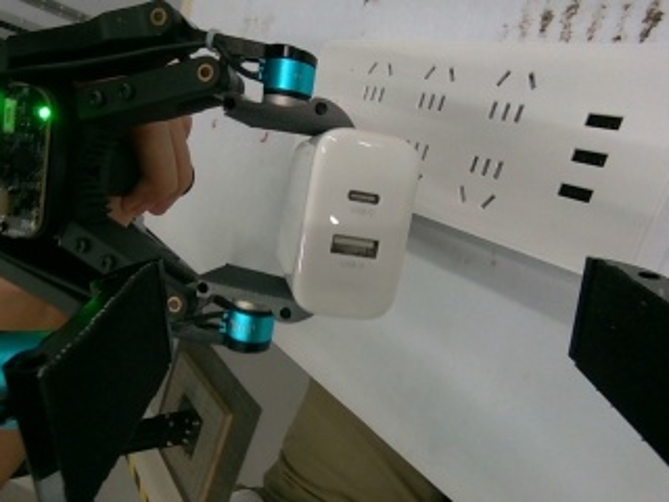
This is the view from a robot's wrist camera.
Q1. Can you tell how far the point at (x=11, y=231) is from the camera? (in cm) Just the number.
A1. 14.0

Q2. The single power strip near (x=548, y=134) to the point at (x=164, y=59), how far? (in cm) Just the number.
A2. 14.9

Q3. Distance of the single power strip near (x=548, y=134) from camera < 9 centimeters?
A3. Nope.

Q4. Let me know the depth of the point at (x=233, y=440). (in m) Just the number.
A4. 1.586

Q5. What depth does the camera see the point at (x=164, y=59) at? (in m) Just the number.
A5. 0.142

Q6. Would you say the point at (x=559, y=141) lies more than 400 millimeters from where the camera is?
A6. Nope.

